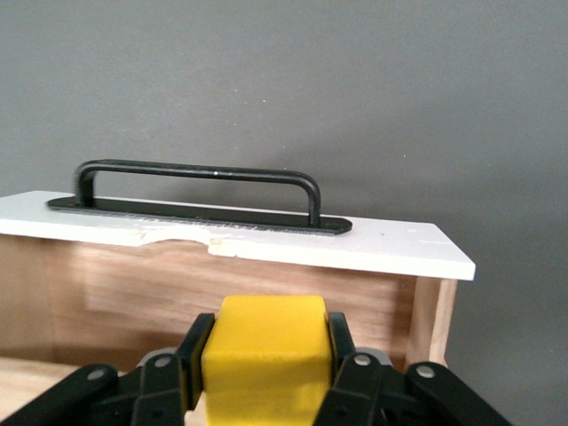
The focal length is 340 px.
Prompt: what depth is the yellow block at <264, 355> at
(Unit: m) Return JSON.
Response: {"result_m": 0.120}

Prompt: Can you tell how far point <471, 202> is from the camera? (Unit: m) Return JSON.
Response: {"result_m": 0.346}

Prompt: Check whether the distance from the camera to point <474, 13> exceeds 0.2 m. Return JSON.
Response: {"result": true}

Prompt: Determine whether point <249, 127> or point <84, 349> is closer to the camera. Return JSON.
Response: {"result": "point <84, 349>"}

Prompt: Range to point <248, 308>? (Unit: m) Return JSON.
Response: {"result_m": 0.148}

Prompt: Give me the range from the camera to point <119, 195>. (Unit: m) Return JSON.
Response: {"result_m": 0.382}

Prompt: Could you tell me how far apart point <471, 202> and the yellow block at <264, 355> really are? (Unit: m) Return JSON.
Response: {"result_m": 0.305}

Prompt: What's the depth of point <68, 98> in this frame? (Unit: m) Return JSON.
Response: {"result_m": 0.362}

